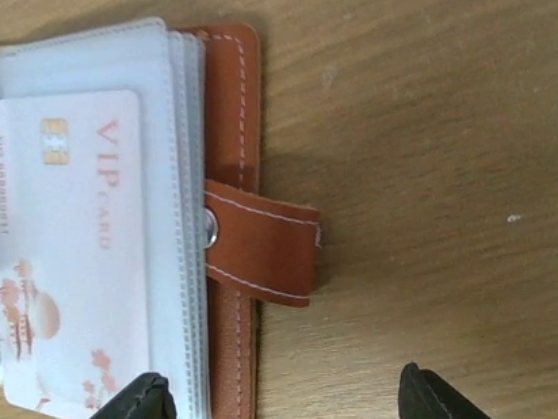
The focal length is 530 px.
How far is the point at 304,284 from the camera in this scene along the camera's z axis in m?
0.115

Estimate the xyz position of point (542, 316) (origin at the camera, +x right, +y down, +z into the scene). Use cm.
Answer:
(5.2, 2.1, 10.3)

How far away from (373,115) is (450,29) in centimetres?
2.3

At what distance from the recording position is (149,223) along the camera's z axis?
12.3 centimetres

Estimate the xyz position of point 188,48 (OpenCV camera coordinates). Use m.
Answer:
(-0.020, -0.035, 0.117)

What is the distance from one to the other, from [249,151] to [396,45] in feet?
0.128

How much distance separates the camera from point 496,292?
0.106 meters

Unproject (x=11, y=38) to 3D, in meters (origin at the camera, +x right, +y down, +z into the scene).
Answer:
(-0.078, -0.049, 0.154)

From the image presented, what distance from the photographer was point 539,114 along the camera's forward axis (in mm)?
101

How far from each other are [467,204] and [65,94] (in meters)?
0.097

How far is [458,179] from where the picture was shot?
0.352 feet

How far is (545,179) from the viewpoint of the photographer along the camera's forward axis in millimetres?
101

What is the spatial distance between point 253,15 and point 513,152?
65 millimetres

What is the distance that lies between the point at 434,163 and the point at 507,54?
25 millimetres

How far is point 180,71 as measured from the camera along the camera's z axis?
118 millimetres

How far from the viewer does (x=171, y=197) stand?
0.393 feet

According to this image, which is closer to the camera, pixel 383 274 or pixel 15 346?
pixel 383 274

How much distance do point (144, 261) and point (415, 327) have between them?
0.207 feet

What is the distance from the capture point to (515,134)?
10.2cm

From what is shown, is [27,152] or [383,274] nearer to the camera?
[383,274]
